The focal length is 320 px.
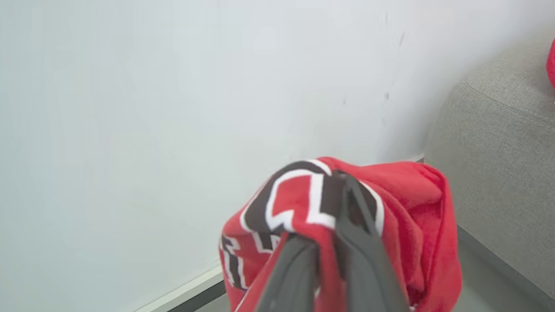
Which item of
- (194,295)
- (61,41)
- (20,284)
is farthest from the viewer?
(194,295)

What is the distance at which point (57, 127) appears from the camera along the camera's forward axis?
35.9 centimetres

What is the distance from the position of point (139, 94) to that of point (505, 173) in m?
0.443

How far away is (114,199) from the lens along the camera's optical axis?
0.420 meters

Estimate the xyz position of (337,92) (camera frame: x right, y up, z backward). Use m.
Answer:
(0.095, 0.099, -0.492)

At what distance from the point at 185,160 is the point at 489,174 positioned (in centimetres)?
39.9

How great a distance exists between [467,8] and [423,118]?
20.9 centimetres

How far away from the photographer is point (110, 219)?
429 mm

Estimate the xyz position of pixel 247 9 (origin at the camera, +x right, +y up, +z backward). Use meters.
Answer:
(-0.032, 0.168, -0.383)

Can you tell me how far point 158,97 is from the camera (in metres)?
0.388

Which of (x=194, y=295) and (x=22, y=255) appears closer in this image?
(x=22, y=255)

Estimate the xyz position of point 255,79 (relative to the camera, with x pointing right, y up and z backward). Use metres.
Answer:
(-0.026, 0.098, -0.427)

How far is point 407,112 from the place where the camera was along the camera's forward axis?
58.4cm

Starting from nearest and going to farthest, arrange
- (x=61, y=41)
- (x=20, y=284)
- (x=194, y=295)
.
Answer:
(x=61, y=41) → (x=20, y=284) → (x=194, y=295)

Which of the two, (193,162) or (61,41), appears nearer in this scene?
(61,41)

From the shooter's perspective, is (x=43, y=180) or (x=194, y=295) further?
(x=194, y=295)

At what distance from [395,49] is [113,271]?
0.534m

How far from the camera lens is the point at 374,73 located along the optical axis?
505 millimetres

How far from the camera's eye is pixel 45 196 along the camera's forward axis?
0.384 metres

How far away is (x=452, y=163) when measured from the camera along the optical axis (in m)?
0.430

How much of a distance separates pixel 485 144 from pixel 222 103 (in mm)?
342

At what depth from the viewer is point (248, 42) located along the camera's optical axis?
0.401 m

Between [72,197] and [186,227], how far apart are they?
0.481ft
